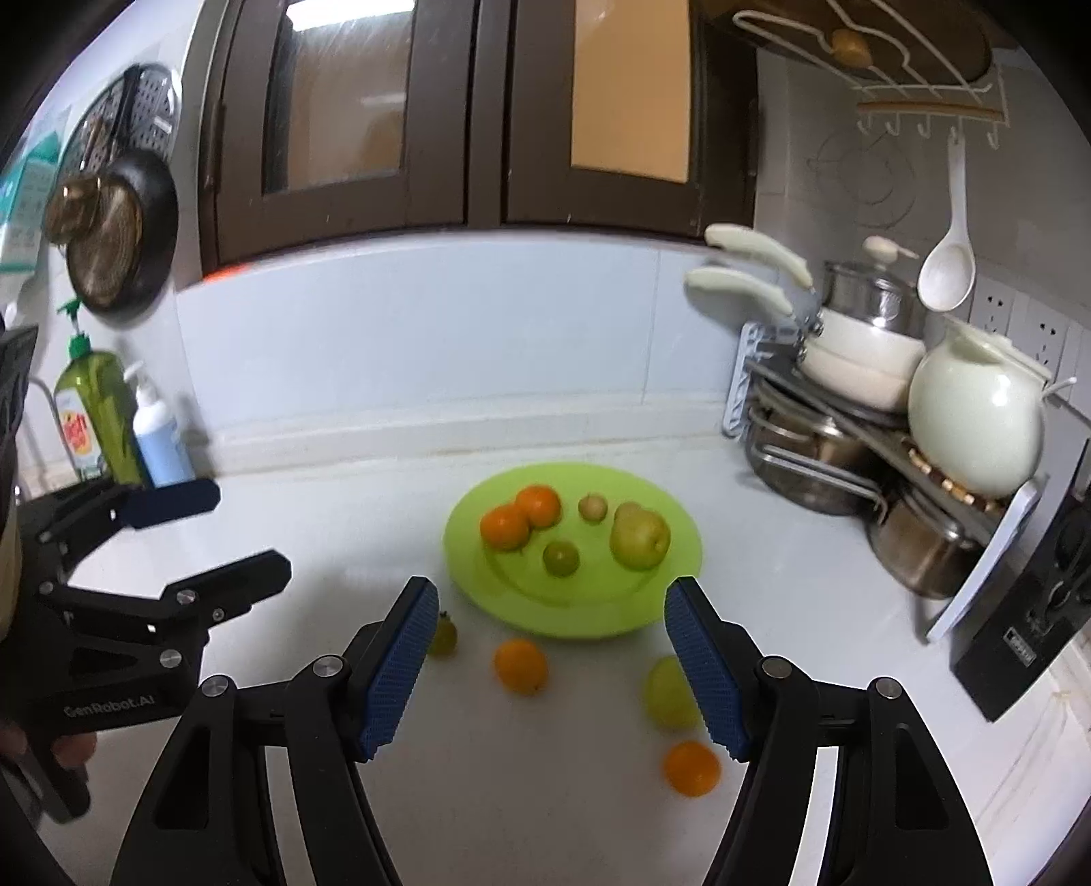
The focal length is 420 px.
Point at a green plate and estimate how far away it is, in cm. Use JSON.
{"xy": [604, 598], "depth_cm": 30.7}
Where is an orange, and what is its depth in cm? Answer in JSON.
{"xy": [691, 767], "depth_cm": 17.5}
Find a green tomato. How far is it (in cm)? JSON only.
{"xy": [672, 709], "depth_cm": 20.2}
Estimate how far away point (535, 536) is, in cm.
36.6
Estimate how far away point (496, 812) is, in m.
0.17
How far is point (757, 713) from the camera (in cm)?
6.4
